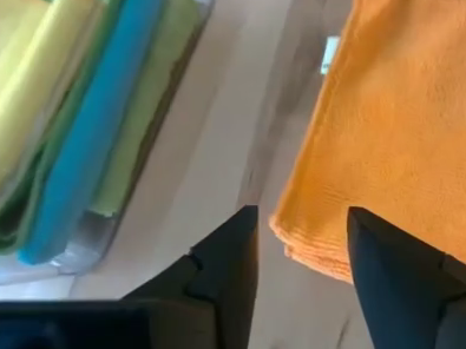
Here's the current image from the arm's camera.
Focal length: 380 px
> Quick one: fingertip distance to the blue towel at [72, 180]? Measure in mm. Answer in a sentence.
The gap from the gripper tips to the blue towel at [72, 180] is around 153 millimeters.
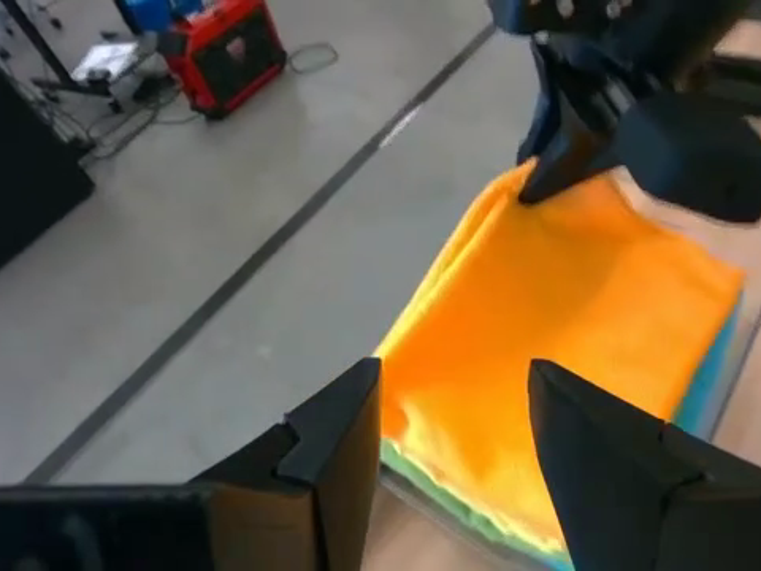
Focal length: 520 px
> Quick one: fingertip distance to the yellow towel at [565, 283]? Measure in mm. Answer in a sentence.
The gap from the gripper tips to the yellow towel at [565, 283] is around 206 millimeters.
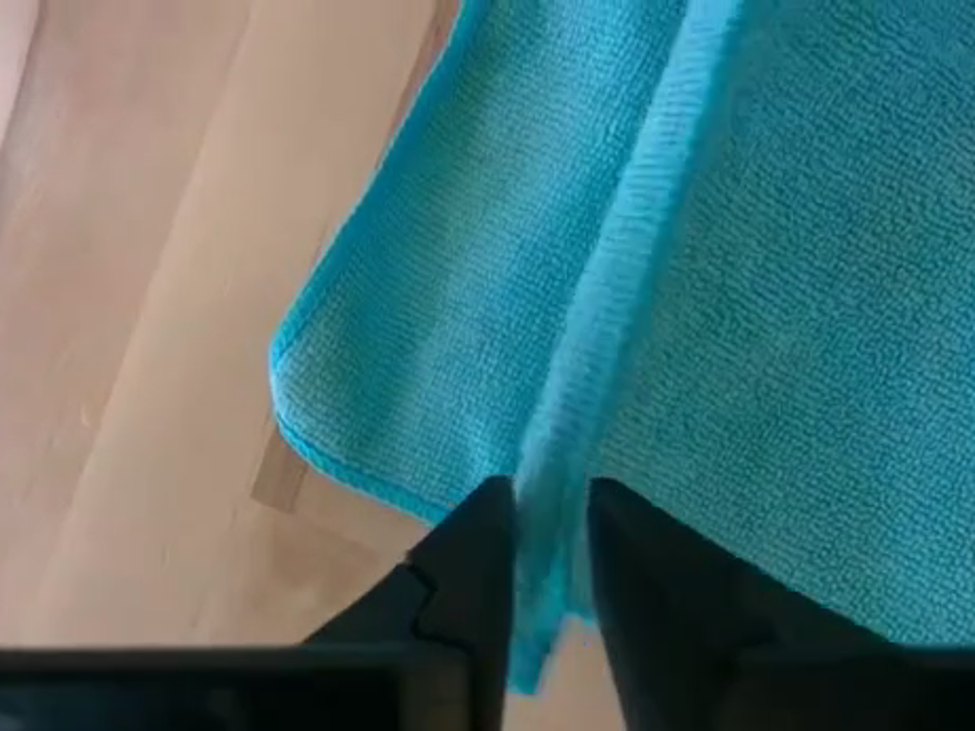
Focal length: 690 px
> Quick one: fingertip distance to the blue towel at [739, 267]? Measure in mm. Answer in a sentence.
The gap from the gripper tips to the blue towel at [739, 267] is around 71 millimeters.
